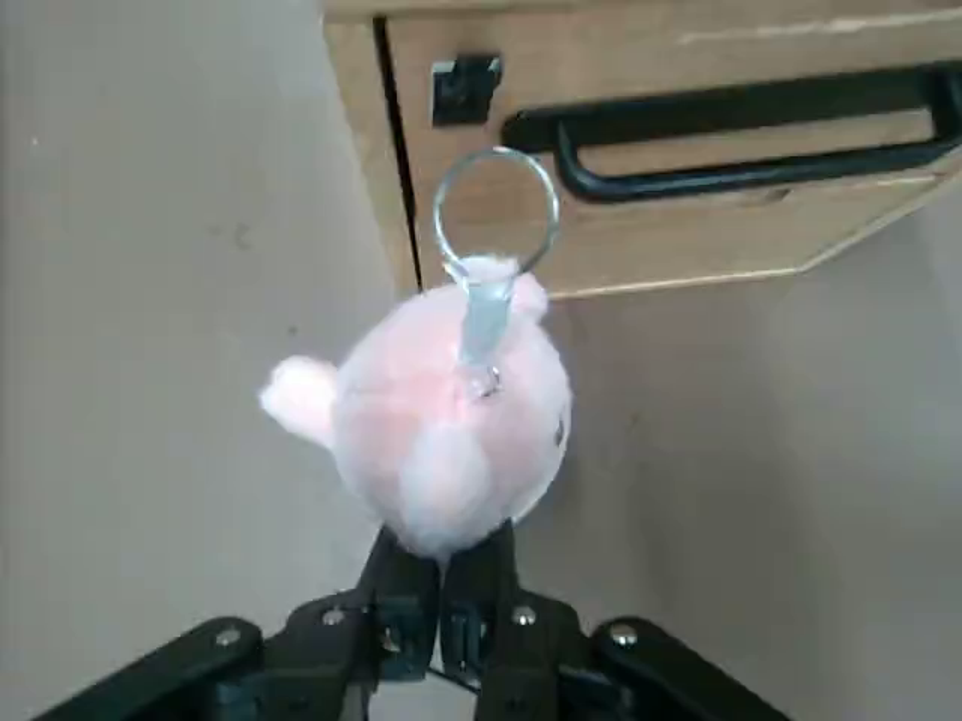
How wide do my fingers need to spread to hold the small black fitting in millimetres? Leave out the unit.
21
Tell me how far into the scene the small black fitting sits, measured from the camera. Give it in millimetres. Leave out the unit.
196
